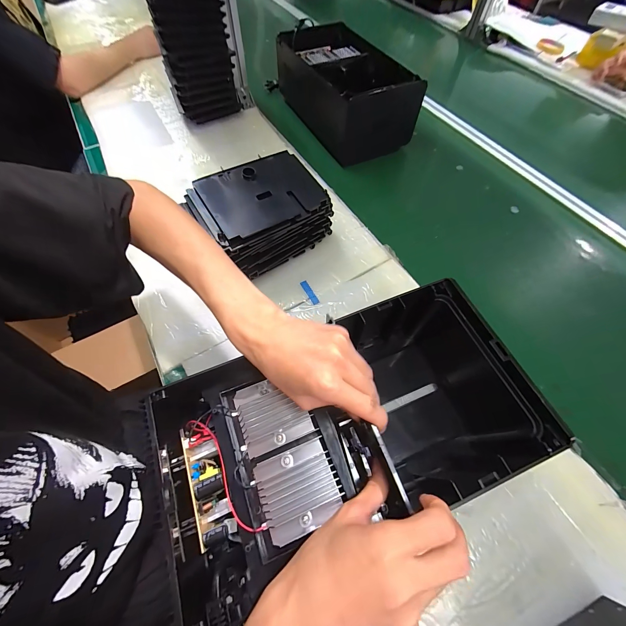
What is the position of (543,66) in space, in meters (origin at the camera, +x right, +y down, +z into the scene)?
(0.731, -0.782, 0.899)

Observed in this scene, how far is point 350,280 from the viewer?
0.490m

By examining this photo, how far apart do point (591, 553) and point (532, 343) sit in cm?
42.8

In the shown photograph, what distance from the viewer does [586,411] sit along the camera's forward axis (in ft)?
1.933

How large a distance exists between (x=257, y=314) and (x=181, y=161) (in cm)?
60.9

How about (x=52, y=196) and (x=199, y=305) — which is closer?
(x=52, y=196)

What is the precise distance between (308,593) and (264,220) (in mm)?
387

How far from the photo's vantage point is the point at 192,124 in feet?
2.332

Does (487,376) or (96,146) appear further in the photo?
(96,146)

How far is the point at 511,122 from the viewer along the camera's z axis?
1035mm

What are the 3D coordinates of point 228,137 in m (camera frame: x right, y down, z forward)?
(-0.215, -0.448, 0.720)

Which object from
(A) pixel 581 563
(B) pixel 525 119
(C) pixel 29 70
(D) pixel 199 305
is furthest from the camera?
(B) pixel 525 119

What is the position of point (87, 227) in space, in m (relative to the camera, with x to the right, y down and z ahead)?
(-0.201, -0.076, 0.251)

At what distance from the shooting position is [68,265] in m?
0.248

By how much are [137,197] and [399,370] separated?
47.6cm

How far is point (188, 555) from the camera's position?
0.959 ft

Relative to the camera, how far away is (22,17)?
79.0cm

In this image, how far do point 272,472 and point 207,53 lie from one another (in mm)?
787

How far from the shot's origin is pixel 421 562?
0.585 feet

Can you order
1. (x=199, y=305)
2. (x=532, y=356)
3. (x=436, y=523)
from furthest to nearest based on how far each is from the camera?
(x=532, y=356), (x=199, y=305), (x=436, y=523)

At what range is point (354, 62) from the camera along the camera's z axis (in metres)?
0.660

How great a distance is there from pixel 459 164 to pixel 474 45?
74.0 cm
